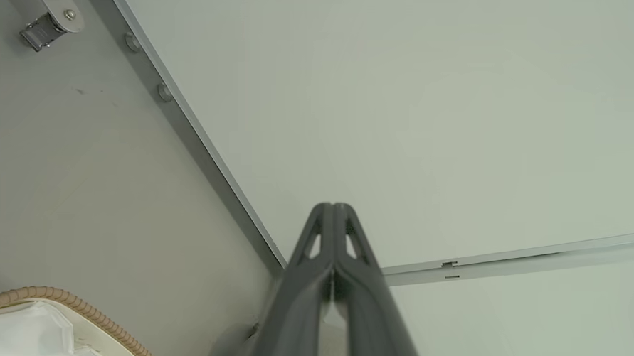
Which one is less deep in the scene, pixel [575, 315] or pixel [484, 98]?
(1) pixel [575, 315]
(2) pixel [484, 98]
2
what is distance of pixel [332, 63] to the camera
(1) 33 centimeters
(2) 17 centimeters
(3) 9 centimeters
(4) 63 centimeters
4
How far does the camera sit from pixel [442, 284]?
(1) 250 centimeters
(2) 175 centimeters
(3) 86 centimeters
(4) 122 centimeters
3
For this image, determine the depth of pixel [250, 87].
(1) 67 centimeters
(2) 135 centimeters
1
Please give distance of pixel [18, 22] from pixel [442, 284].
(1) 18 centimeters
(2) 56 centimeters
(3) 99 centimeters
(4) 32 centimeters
3
